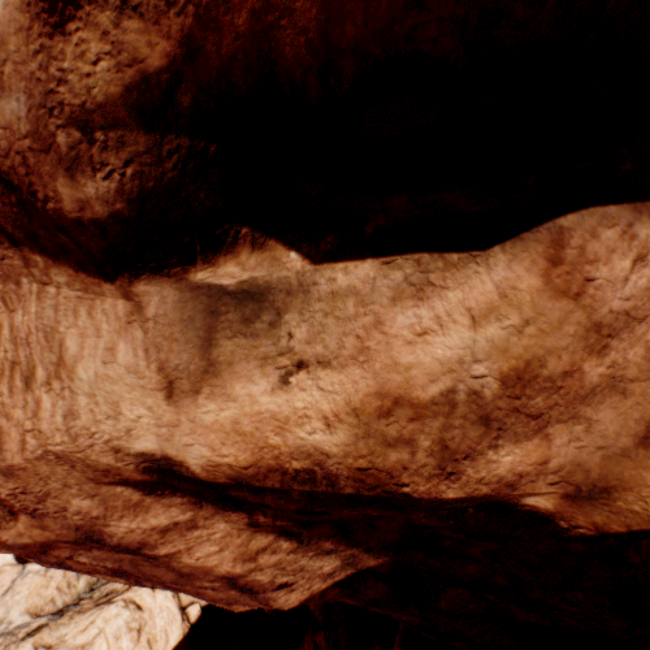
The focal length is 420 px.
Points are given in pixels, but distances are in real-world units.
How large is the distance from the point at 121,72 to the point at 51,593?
15.7 m

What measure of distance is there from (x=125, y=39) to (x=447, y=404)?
8.56 ft

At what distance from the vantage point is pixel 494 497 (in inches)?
111

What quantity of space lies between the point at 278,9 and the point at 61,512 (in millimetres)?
4429

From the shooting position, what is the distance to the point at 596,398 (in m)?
2.70

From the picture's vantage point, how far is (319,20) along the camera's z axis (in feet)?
6.36

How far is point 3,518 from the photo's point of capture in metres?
4.02

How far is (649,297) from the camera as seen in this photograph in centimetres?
263

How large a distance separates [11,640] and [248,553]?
11.7m

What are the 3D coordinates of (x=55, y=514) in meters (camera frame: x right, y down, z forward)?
(-2.58, 1.82, 3.93)

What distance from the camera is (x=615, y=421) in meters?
2.67

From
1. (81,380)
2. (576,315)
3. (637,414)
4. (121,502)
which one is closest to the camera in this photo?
(576,315)

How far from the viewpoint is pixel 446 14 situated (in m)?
1.85

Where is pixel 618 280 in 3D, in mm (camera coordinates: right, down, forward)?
(1799, -267, 2544)

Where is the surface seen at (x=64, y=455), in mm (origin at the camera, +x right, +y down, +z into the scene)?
(-2145, 1086, 3407)

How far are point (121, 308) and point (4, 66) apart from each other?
157 cm

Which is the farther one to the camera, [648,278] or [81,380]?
[81,380]

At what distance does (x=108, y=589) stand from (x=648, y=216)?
17104mm

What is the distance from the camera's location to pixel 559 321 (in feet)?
8.18

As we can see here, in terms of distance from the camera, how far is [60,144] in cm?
247

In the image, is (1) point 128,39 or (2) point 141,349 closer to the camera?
(1) point 128,39

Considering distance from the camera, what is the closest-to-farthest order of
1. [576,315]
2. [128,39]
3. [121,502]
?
[128,39] → [576,315] → [121,502]

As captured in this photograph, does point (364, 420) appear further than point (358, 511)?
No
